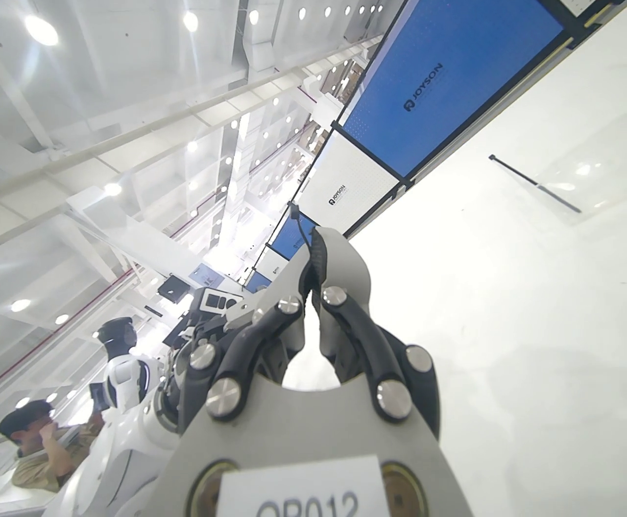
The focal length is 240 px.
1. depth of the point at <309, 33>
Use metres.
~8.112 m.
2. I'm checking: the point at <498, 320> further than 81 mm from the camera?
Yes.
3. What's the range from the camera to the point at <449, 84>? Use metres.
~1.778 m.
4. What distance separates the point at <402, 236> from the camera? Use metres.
~0.405 m.
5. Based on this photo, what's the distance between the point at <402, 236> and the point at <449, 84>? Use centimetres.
~208.9 cm.
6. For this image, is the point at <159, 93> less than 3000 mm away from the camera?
No.
